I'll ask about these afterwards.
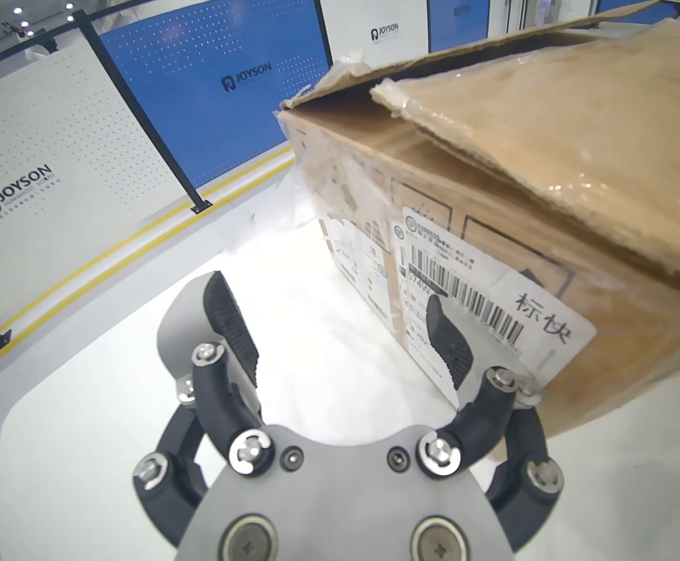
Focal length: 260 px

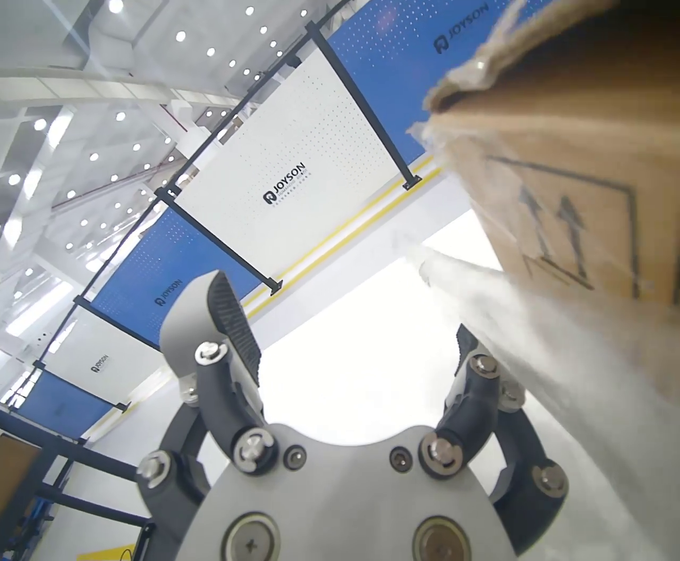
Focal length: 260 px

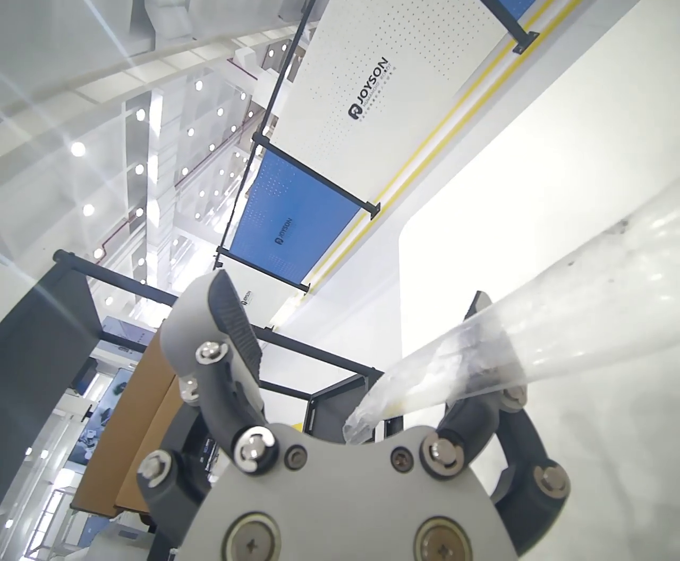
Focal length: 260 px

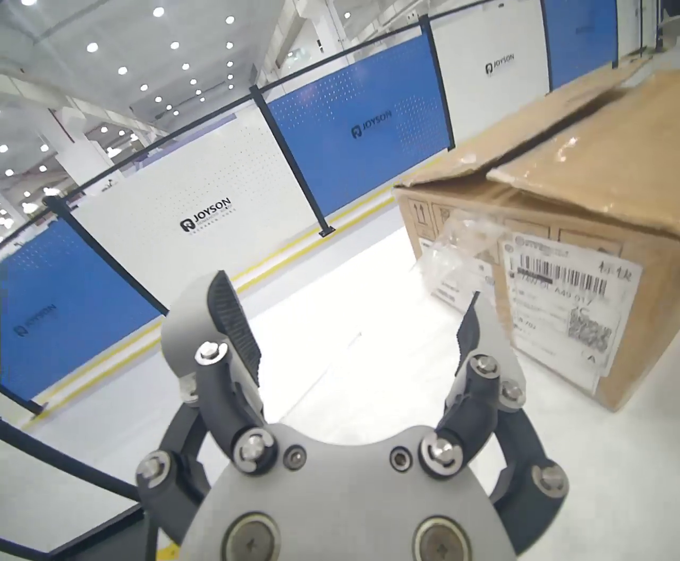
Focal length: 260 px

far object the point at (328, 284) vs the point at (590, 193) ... point at (328, 284)
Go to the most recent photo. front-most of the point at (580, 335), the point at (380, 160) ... point at (580, 335)
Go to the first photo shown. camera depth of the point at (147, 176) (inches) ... 61
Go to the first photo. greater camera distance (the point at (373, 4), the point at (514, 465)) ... point at (373, 4)
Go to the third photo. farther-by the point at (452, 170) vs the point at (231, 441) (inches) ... 55
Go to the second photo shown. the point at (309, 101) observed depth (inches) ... 62
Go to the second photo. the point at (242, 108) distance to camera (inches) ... 61
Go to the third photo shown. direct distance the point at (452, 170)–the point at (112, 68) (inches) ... 191
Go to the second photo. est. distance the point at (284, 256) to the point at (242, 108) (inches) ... 43
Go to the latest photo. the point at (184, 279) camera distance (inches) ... 78
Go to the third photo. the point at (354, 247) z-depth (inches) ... 90
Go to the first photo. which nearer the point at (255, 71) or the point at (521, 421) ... point at (521, 421)
